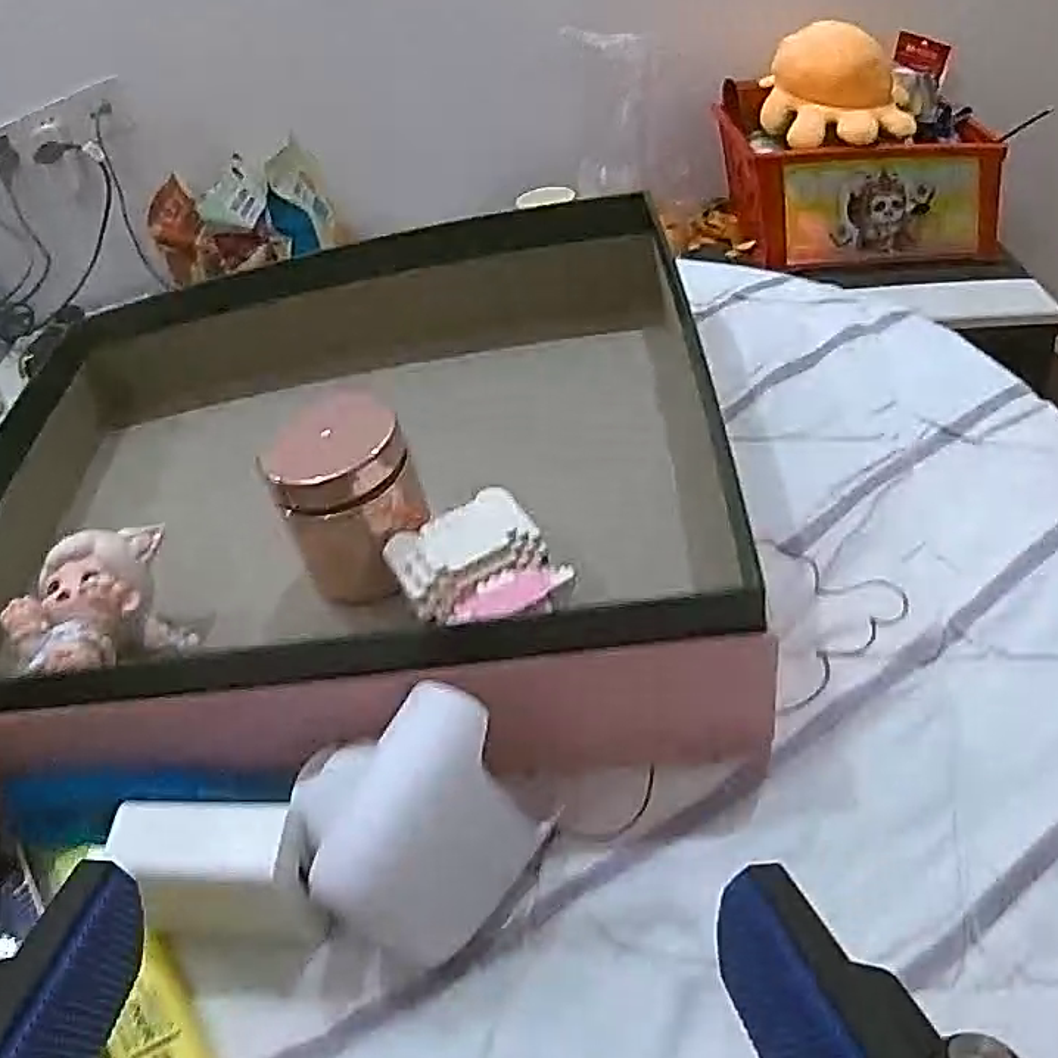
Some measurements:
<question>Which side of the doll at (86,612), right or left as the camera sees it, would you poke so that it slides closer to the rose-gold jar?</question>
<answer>left</answer>
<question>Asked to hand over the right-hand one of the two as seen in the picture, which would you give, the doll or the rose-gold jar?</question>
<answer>the rose-gold jar</answer>
